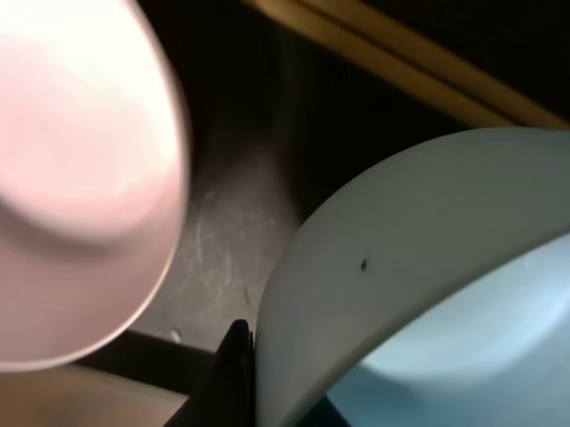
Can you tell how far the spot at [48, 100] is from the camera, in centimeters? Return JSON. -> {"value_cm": 12.3}
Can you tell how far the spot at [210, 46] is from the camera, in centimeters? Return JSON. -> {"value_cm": 11.9}
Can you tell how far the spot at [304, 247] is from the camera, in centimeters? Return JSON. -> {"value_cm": 8.4}
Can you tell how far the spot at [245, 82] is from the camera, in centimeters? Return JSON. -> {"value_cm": 12.2}
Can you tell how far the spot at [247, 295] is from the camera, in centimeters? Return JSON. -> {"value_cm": 14.6}
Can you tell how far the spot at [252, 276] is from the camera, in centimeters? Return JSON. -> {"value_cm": 14.3}
